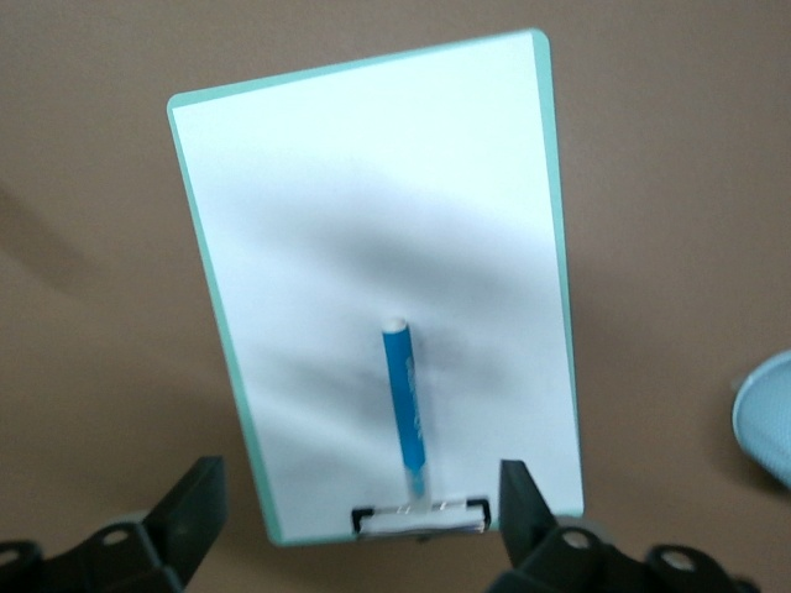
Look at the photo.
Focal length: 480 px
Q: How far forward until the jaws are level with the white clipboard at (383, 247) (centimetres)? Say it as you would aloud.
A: fourteen centimetres
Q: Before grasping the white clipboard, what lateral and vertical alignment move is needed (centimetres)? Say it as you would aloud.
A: zero centimetres right and eight centimetres up
